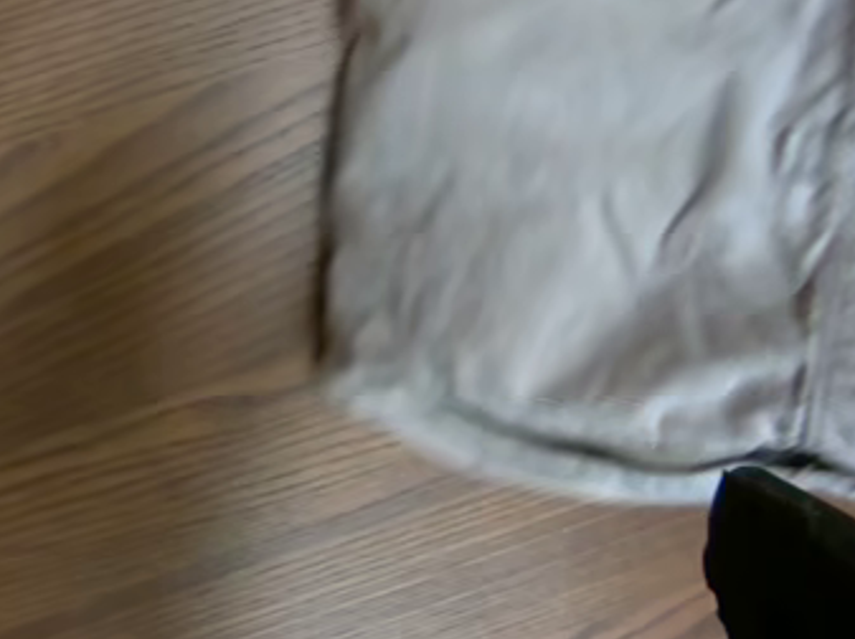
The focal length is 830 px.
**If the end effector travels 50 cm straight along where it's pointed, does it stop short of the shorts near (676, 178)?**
No.

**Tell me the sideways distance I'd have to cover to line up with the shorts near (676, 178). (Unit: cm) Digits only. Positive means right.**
15.7

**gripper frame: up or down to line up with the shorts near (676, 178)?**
down

